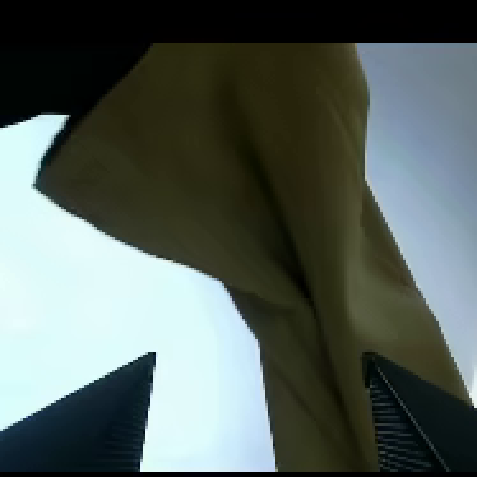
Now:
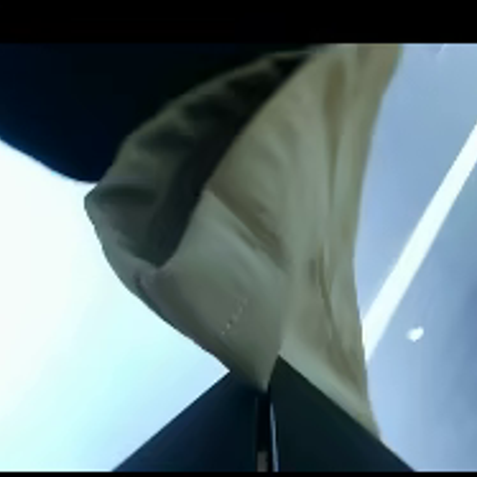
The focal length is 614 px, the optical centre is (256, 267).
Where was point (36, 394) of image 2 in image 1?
[63, 333]
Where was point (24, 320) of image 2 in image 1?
[31, 270]
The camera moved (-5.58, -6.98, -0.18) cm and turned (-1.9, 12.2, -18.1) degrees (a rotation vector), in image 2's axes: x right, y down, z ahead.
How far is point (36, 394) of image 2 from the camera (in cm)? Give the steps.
Match in image 1: (63, 333)
Lens distortion: small
Without the rotation = (63, 333) rotated by (1.9, -12.2, 18.1) degrees = (-100, 227)
Shift in y = 227 - 394 = -167 px
Pixels from centre = 227 - 267 = -40 px
Depth = (focal length * move down - pixels from centre * move ahead) / shift = (614 * (-6.98) - (-40) * (-0.18)) / (-167) = (-4285.72 - 7.2) / (-167) = -4292.92 / (-167) = 25.7 cm
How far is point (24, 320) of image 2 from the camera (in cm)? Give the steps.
Match in image 1: (31, 270)
Lens distortion: small
Without the rotation = (31, 270) rotated by (1.9, -12.2, 18.1) degrees = (-116, 149)
Shift in y = 149 - 320 = -171 px
Pixels from centre = 149 - 267 = -118 px
Depth = (focal length * move down - pixels from centre * move ahead) / shift = (614 * (-6.98) - (-118) * (-0.18)) / (-171) = (-4285.72 - 21.24) / (-171) = -4306.96 / (-171) = 25.2 cm
